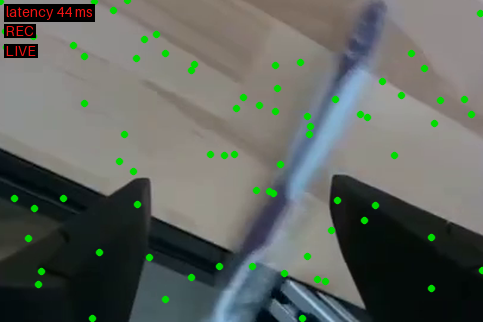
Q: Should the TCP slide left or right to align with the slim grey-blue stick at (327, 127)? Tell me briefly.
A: Right.
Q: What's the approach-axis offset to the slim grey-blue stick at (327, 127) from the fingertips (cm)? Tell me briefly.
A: Roughly 5.0 cm ahead of the tips.
